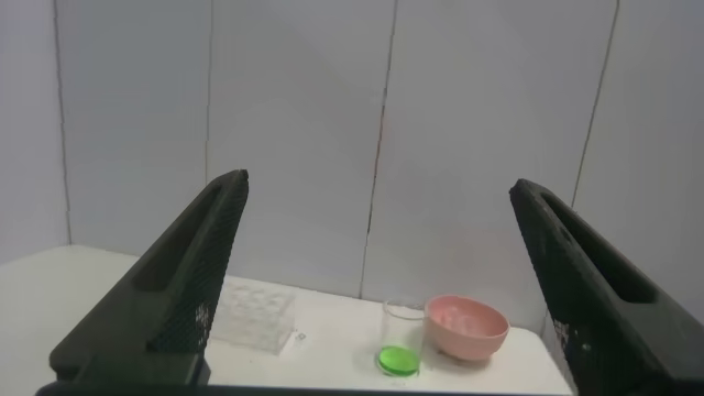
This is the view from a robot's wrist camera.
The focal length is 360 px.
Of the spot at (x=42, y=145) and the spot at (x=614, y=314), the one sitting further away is the spot at (x=42, y=145).
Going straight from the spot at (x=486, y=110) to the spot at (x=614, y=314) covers 69.4 cm.
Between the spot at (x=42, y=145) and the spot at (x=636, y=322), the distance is 112.0 cm.
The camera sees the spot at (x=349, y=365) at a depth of 59.4 cm.
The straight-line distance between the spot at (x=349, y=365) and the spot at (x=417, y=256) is 28.8 cm.
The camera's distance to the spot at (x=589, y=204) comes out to 69.9 cm.
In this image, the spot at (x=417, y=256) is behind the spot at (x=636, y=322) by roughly 71.7 cm.
